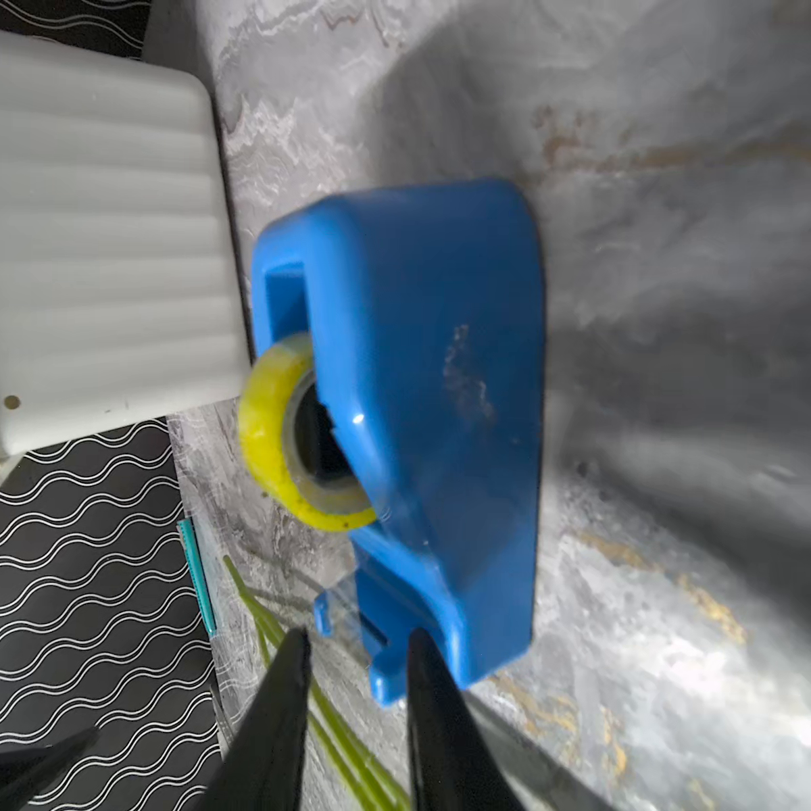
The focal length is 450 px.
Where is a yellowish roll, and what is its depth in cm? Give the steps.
Pixel: (327, 502)
Edges: (261, 355), (326, 530)
Apparent size = sqrt((326 - 261)^2 + (530 - 355)^2) = 187 px
Actual size ≈ 3.9 cm
Distance = focal length * actual size / apparent size = 450 * 3.9 / 187 = 9.4 cm
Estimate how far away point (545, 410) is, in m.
0.107
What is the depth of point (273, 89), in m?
0.189
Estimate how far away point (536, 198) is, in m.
0.099
